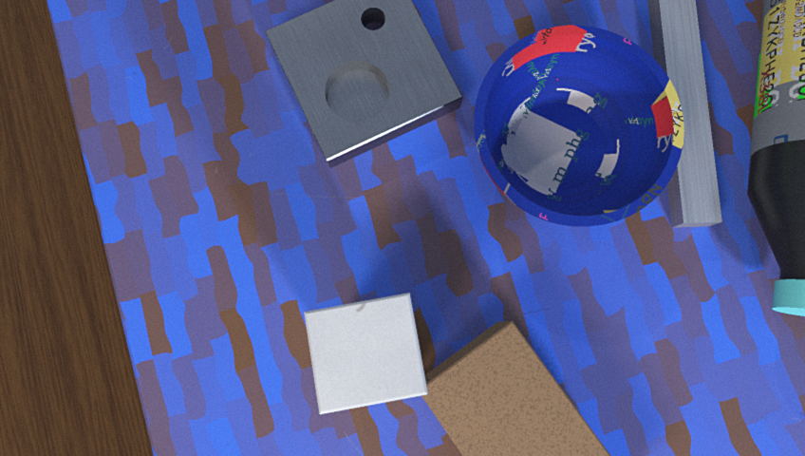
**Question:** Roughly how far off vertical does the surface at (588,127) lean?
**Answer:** roughly 90°

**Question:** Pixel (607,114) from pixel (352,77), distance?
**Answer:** roughly 137 mm

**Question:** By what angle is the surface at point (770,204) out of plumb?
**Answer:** roughly 9°

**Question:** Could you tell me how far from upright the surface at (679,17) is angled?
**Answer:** roughly 90°

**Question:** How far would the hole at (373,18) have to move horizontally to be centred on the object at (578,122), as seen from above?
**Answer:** roughly 120 mm

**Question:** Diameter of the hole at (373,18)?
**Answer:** roughly 13 mm

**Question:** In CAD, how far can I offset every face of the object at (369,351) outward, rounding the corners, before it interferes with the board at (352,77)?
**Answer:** roughly 79 mm

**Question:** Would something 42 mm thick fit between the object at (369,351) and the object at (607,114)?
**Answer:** yes

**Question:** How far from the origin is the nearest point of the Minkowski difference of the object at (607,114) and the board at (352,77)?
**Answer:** roughly 15 mm

